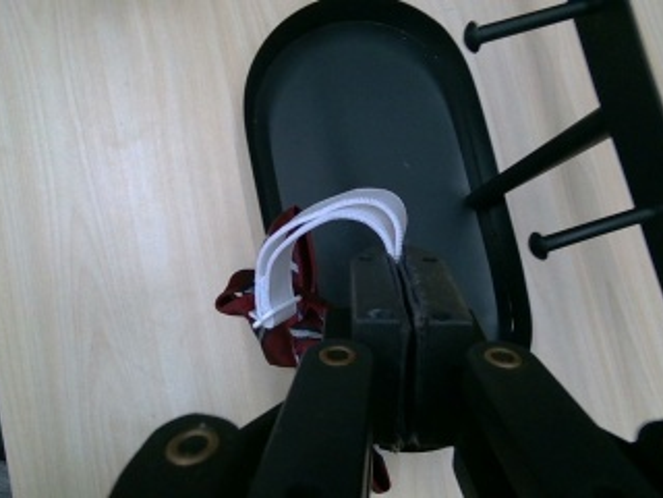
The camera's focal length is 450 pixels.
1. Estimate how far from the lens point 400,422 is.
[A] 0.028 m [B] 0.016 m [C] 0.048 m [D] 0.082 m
D
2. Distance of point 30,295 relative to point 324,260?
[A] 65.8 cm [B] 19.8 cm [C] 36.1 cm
B
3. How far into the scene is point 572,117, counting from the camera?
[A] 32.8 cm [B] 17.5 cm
A
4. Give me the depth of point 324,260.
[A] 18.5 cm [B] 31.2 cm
B
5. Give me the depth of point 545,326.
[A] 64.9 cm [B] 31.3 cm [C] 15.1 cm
B
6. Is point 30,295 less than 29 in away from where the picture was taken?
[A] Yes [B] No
A
